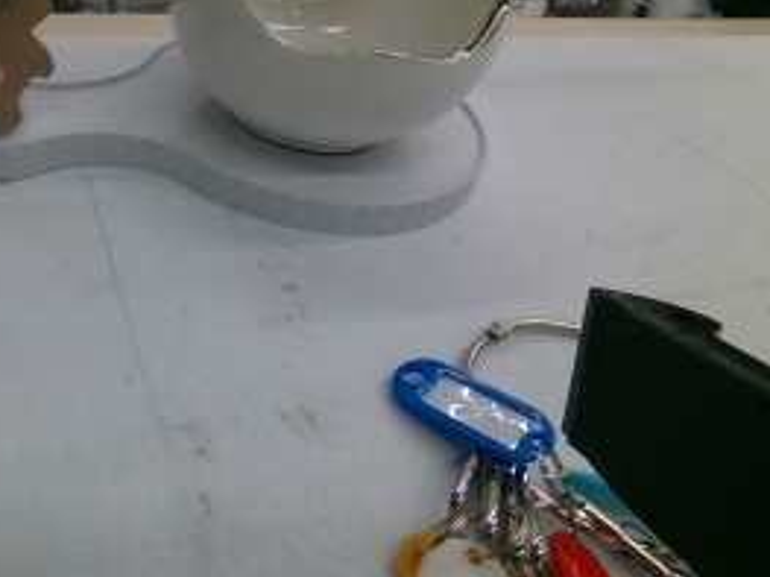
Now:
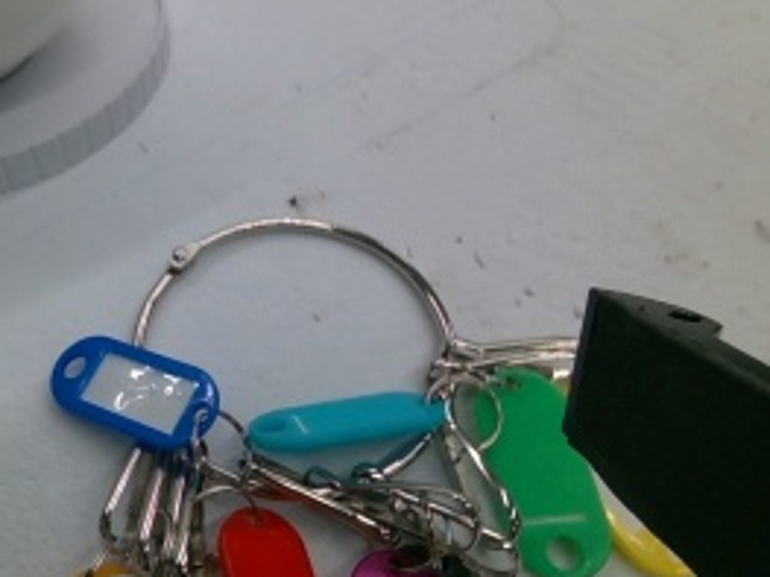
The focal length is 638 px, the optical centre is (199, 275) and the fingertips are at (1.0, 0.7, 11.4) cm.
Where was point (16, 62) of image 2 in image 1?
[369, 144]
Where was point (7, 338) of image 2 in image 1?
[350, 340]
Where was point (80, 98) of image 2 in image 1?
[421, 183]
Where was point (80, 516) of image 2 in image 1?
[413, 491]
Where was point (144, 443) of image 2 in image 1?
[482, 451]
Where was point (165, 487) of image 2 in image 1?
[502, 490]
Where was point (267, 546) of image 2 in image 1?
[594, 566]
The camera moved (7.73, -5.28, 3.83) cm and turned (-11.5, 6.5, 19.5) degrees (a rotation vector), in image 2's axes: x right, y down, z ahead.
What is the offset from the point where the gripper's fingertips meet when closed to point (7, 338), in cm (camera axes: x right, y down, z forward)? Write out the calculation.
Match in image 1: (350, 340)
Lens distortion: small
With the camera's turn undone = (350, 340) rotated by (11.5, -6.5, -19.5) degrees = (268, 172)
Shift in x = 268 − 7 = 261 px
Pixels from centre = 268 − 199 = 69 px
Depth = (focal length × move right − pixels from centre × move ahead) ÷ shift = (638 × 7.73 − 69 × 3.83) ÷ 261 = (4931.74 − 264.27) ÷ 261 = 4667.47 ÷ 261 = 17.9 cm
Right of the camera = (x − centre x) × depth ÷ focal length = (7 − 199) × 17.9 ÷ 638 = -5.4 cm
Down from the camera = (y − centre y) × depth ÷ focal length = (338 − 275) × 17.9 ÷ 638 = 1.8 cm
Offset = (right, down, depth) − fingertips = (-5.4, 1.8, 17.9) − (1.0, 0.7, 11.4) = (-6.4, 1.1, 6.5) cm
Between the fingers? no
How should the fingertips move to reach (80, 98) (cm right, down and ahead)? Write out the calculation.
Match in image 1: (421, 183)
Lens distortion: small
With the camera's turn undone = (421, 183) rotated by (11.5, -6.5, -19.5) degrees = (288, -7)
Shift in x = 288 − 80 = 208 px
Pixels from centre = 288 − 199 = 89 px
Depth = (focal length × move right − pixels from centre × move ahead) ÷ shift = (638 × 7.73 − 89 × 3.83) ÷ 208 = (4931.74 − 340.87) ÷ 208 = 4590.87 ÷ 208 = 22.1 cm
Right of the camera = (x − centre x) × depth ÷ focal length = (80 − 199) × 22.1 ÷ 638 = -4.1 cm
Down from the camera = (y − centre y) × depth ÷ focal length = (98 − 275) × 22.1 ÷ 638 = -6.1 cm
Offset = (right, down, depth) − fingertips = (-4.1, -6.1, 22.1) − (1.0, 0.7, 11.4) = (-5.1, -6.8, 10.7) cm
Between the fingers? no
